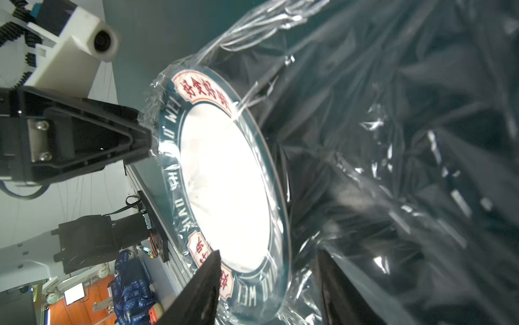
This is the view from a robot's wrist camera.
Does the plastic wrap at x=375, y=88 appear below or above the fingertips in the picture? The plastic wrap at x=375, y=88 appears above the fingertips in the picture.
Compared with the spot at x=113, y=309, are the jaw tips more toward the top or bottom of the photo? The jaw tips are nearer the top of the photo than the spot at x=113, y=309.
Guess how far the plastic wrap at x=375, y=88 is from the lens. Estimated at 3.0 inches.
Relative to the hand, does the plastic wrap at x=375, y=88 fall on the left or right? My answer: right.
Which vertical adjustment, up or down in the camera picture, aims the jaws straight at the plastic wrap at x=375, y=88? Up in the wrist-cam view.
